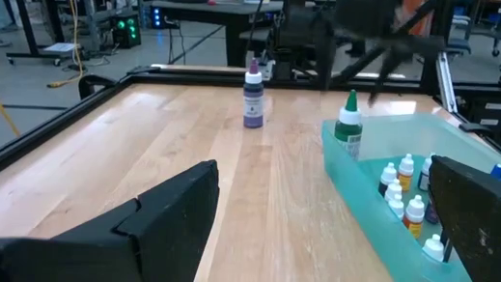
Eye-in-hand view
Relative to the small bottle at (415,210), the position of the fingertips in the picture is higher.
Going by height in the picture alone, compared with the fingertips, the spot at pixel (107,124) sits higher.
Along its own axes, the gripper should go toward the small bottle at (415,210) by 115mm right and 148mm down.
